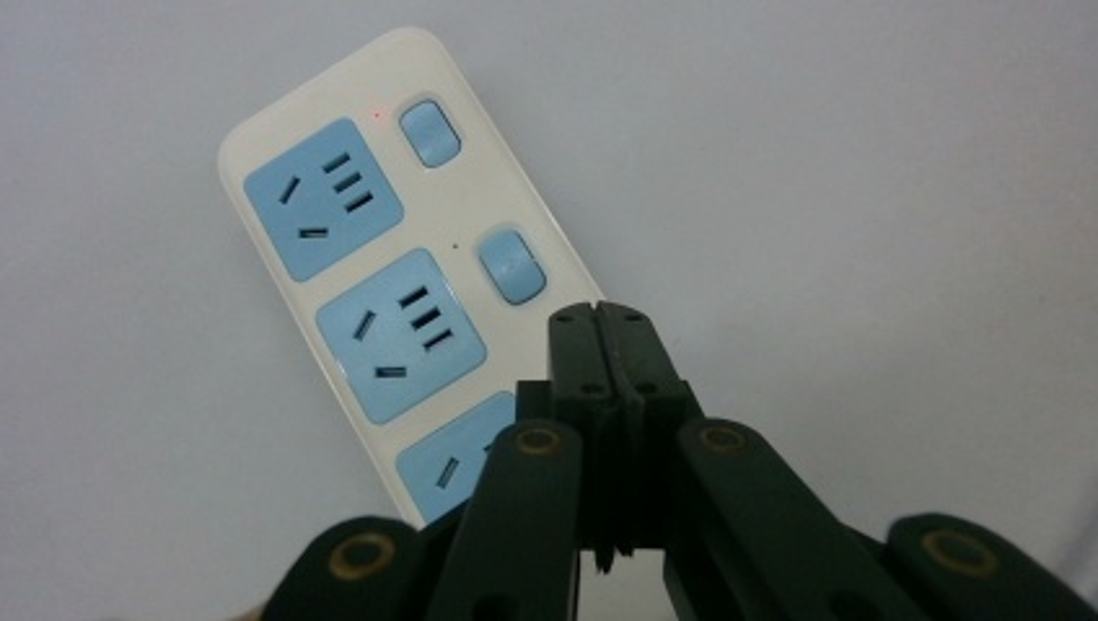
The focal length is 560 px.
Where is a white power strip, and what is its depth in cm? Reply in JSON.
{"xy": [425, 265], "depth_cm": 14.2}
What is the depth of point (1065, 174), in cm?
16.2
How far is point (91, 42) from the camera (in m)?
0.190
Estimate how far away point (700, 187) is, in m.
0.169
